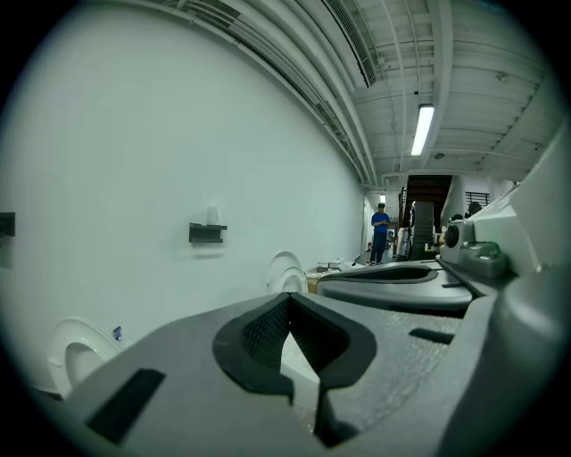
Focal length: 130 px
Query: what is distance of the surface at (169, 253) to the camera
Roughly is fine.
Result: Its depth is about 533 mm.
Query: which of the surface at (247, 187) and the surface at (278, 189) does the camera see from farther away
Result: I'd go with the surface at (278, 189).
Query: How far are the surface at (169, 253) and the surface at (278, 189) from each other? Roughly is fine.
Result: It's about 871 mm.
Query: What's the distance from my viewpoint to the surface at (380, 193)? Roughly is fine.
Result: Close to 3961 mm.
Query: Can you tell how far the surface at (186, 301) is from the camera? Roughly is fine.
Result: It's about 584 mm away.
Query: Can you tell how far the surface at (360, 145) is from the camera? Roughly is fine.
Result: About 2009 mm from the camera.
Query: Estimate the camera's range to the surface at (324, 246). Roughly is fine.
Result: Close to 1813 mm.
